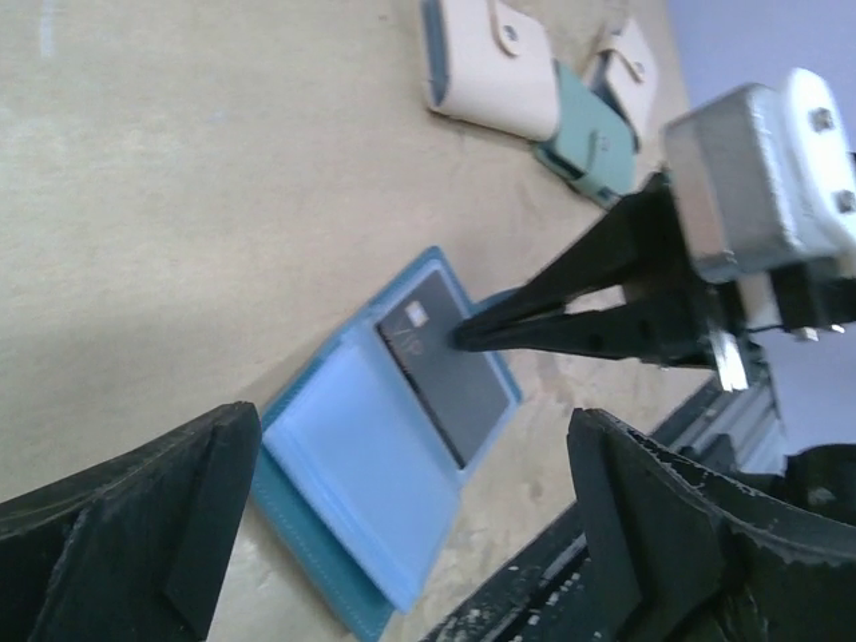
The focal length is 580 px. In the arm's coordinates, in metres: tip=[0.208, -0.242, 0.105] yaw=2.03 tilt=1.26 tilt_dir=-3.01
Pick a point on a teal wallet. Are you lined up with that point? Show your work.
Teal wallet: at (589, 134)
Where the gripper would land if it went straight down: (235, 440)
Gap right in the picture ≈ 0.224 m
Gap up in the picture ≈ 0.227 m
Picture right, in the arm's axes = (cos(yaw), sin(yaw)) = (cos(2.03), sin(2.03)) = (-0.443, 0.896)
Picture up, in the arm's axes = (-sin(yaw), cos(yaw)) = (-0.896, -0.443)
Move = gap right · picture right + gap up · picture up = 0.224 · (-0.443, 0.896) + 0.227 · (-0.896, -0.443) = (-0.303, 0.100) m
Goal = tip + move = (0.208, -0.242) + (-0.303, 0.100) = (-0.095, -0.142) m
Length of the move = √((-0.303)² + 0.100²) = 0.319 m
Lined up (within 0.02 m)? 0.319 ≥ 0.02, so no
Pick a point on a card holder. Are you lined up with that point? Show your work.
Card holder: at (381, 462)
Where the gripper would land if it went straight down: (235, 440)
Gap right in the picture ≈ 0.062 m
Gap up in the picture ≈ -0.005 m
Picture right, in the arm's axes = (cos(yaw), sin(yaw)) = (cos(2.03), sin(2.03)) = (-0.443, 0.896)
Picture up, in the arm's axes = (-sin(yaw), cos(yaw)) = (-0.896, -0.443)
Move = gap right · picture right + gap up · picture up = 0.062 · (-0.443, 0.896) + (-0.005) · (-0.896, -0.443) = (-0.023, 0.058) m
Goal = tip + move = (0.208, -0.242) + (-0.023, 0.058) = (0.185, -0.184) m
Length of the move = √((-0.023)² + 0.058²) = 0.062 m
Lined up (within 0.02 m)? 0.062 ≥ 0.02, so no
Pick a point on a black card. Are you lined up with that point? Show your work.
Black card: at (444, 377)
Where the gripper would land if it went straight down: (235, 440)
Gap right in the picture ≈ 0.097 m
Gap up in the picture ≈ 0.036 m
Picture right, in the arm's axes = (cos(yaw), sin(yaw)) = (cos(2.03), sin(2.03)) = (-0.443, 0.896)
Picture up, in the arm's axes = (-sin(yaw), cos(yaw)) = (-0.896, -0.443)
Move = gap right · picture right + gap up · picture up = 0.097 · (-0.443, 0.896) + 0.036 · (-0.896, -0.443) = (-0.075, 0.071) m
Goal = tip + move = (0.208, -0.242) + (-0.075, 0.071) = (0.133, -0.171) m
Length of the move = √((-0.075)² + 0.071²) = 0.103 m
Lined up (within 0.02 m)? 0.103 ≥ 0.02, so no
